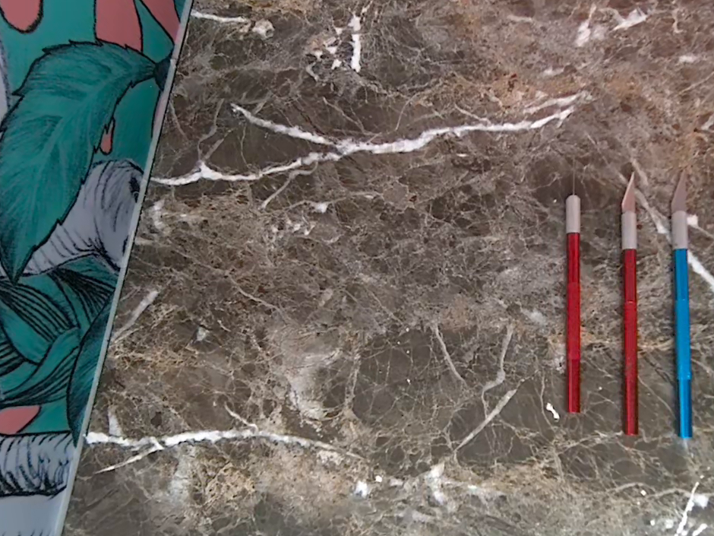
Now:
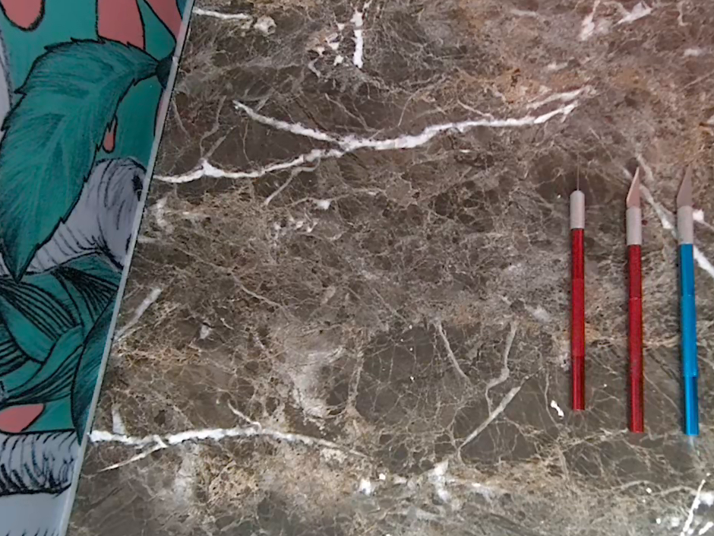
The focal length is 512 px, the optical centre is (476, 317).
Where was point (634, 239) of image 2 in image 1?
[629, 244]
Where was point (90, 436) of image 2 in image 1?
[85, 437]
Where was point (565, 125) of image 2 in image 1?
[561, 130]
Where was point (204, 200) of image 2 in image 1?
[201, 202]
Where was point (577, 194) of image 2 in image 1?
[573, 198]
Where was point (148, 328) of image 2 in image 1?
[145, 330]
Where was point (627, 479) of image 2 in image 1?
[621, 481]
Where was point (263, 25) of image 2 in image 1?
[261, 29]
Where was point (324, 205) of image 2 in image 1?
[322, 208]
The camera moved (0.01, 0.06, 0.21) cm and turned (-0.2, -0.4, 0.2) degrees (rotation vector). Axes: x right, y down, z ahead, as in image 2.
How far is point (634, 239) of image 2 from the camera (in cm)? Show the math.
Same point in image 1: (629, 244)
Lens distortion: small
With the camera's turn undone = (629, 244) rotated by (0.2, 0.4, -0.2) degrees = (633, 241)
Shift in y = 241 - 239 = 2 px, too small to triangulate
Depth by eye ~ 28.0 cm
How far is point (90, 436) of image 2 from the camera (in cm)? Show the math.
Same point in image 1: (85, 437)
Lens distortion: small, but non-square pixels can throw off triangulation
Depth by eye ~ 32.3 cm
